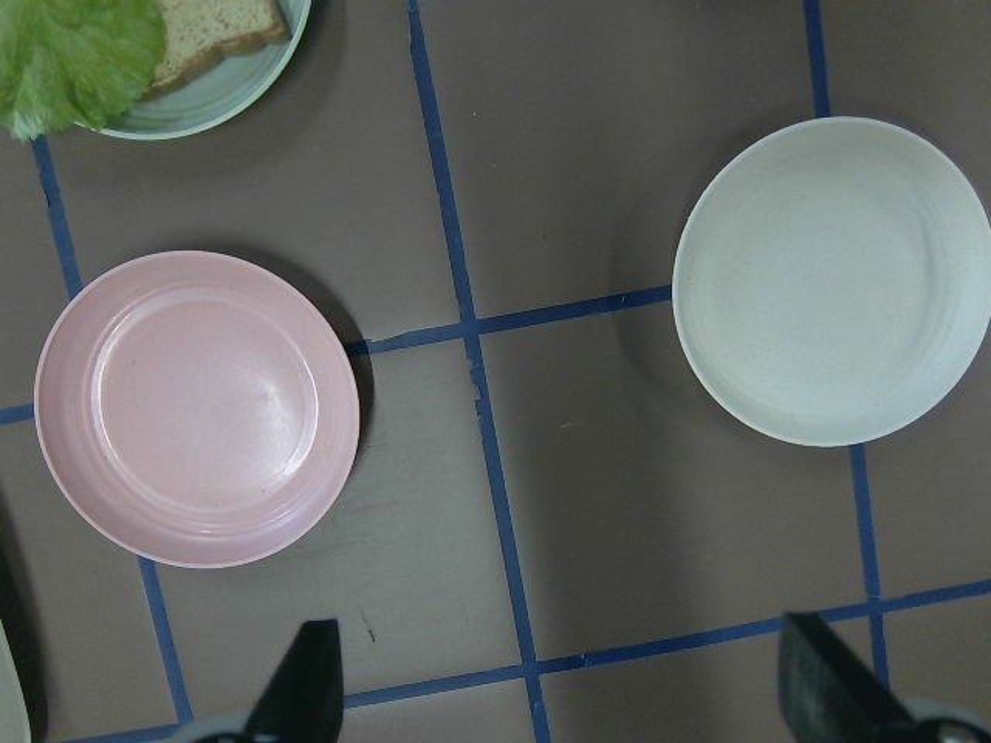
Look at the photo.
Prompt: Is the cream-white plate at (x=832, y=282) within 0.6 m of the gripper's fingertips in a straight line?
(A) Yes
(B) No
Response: A

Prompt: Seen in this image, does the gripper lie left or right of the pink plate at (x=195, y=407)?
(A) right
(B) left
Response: A

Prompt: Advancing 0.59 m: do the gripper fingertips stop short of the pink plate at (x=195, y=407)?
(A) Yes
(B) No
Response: B

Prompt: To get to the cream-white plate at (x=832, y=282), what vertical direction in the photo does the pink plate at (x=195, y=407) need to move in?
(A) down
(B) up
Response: B

